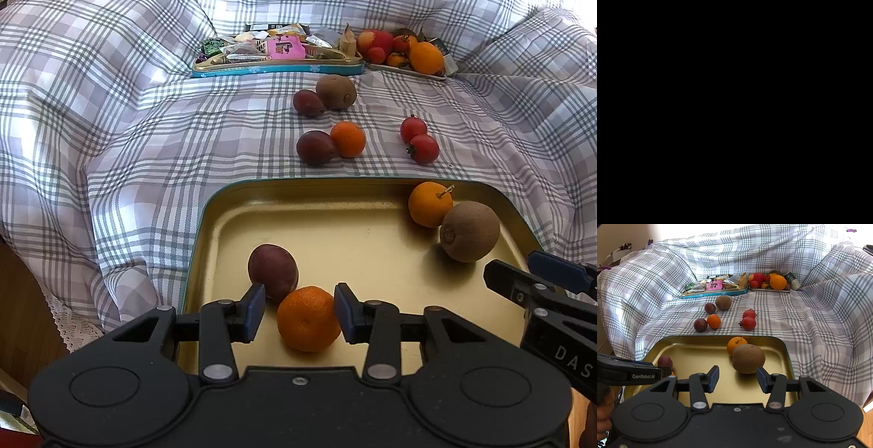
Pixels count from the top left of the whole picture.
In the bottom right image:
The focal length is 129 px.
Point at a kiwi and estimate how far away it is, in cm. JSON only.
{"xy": [748, 358], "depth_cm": 21.3}
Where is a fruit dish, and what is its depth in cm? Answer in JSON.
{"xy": [769, 290], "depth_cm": 51.5}
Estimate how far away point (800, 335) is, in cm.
28.9
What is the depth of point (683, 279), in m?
0.61
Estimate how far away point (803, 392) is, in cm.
6.3
